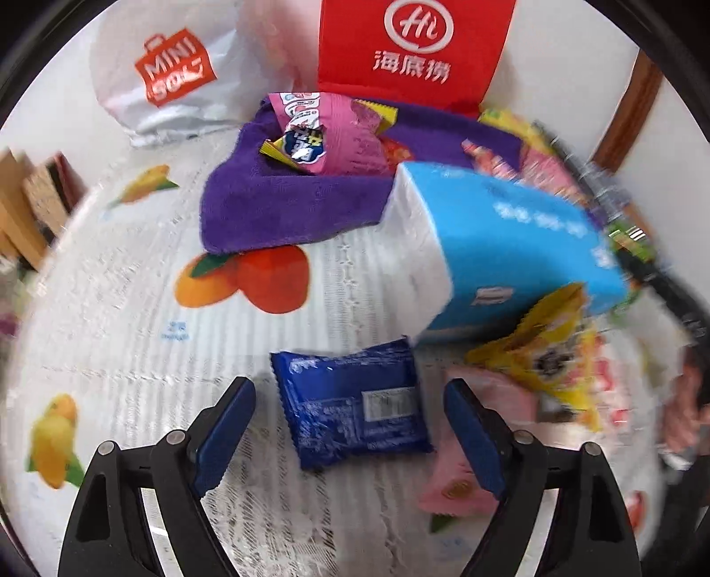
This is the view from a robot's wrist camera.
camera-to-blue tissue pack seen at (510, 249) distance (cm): 9.9
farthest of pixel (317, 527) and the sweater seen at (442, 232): Not visible
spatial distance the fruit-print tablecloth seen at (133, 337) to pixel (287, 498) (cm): 12.0
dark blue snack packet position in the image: (351, 404)
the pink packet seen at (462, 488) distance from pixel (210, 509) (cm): 10.6
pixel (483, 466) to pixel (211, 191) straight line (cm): 19.0
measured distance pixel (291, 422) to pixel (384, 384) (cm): 4.2
